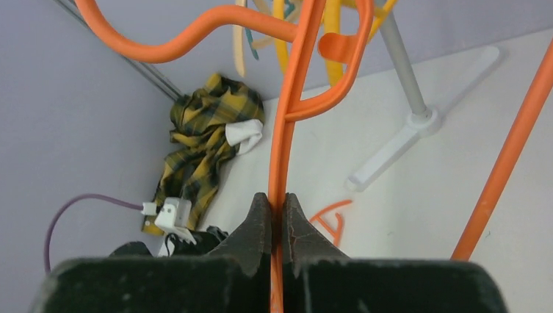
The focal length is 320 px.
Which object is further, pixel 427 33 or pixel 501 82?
pixel 427 33

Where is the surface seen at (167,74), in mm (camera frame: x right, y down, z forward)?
(-325, -245, 958)

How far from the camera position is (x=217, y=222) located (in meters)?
0.764

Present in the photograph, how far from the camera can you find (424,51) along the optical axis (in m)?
0.668

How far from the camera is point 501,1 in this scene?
54.7 cm

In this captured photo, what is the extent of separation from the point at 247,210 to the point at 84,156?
17.04 inches

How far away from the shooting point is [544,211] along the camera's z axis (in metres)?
0.419

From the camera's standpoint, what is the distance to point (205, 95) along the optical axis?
89.9 cm

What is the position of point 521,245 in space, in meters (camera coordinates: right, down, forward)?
(0.327, 0.118, 0.413)

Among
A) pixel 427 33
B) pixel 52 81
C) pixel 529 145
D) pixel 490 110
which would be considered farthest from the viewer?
pixel 52 81

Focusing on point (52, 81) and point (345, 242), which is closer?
point (345, 242)

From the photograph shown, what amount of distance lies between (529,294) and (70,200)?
0.887 meters

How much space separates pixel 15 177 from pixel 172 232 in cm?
43.6

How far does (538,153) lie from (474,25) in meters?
0.277

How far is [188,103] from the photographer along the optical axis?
914 mm

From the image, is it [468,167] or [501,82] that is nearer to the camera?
[468,167]

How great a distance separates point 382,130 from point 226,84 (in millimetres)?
456

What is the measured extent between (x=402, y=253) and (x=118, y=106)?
0.789m

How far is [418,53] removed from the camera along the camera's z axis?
26.51 inches

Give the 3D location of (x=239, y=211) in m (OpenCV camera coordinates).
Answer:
(-0.087, 0.130, 0.742)

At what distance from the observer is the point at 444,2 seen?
1.888 feet

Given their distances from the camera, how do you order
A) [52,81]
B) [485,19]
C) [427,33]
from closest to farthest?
[485,19]
[427,33]
[52,81]

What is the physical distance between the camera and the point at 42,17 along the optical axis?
0.746 metres
